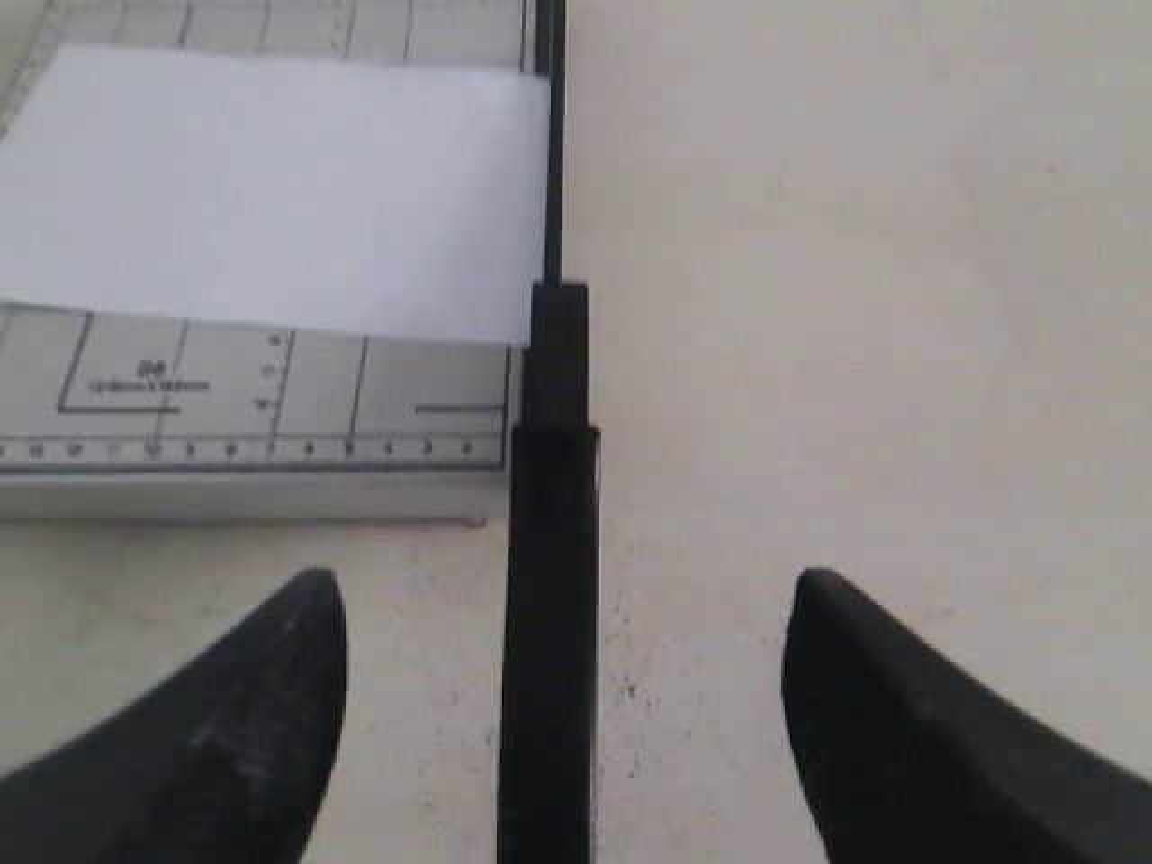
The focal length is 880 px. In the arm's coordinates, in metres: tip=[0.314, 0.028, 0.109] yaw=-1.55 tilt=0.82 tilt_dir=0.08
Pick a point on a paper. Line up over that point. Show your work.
Paper: pixel (254, 189)
Going straight down, the gripper lands at: (579, 685)
Gap right in the image ≈ -0.103 m
Gap up in the image ≈ 0.152 m
Image right, in the arm's axes = (cos(yaw), sin(yaw)) = (cos(-1.55), sin(-1.55)) = (0.021, -1.000)
Image up, in the arm's axes = (-sin(yaw), cos(yaw)) = (1.000, 0.021)
Move = gap right * image right + gap up * image up = -0.103 * (0.021, -1.000) + 0.152 * (1.000, 0.021) = (0.150, 0.106) m
Goal = tip + move = (0.314, 0.028) + (0.150, 0.106) = (0.464, 0.134) m
Distance to move = sqrt(0.150^2 + 0.106^2) = 0.184 m
Already lined up (within 0.02 m)? 0.184 >= 0.02, so no
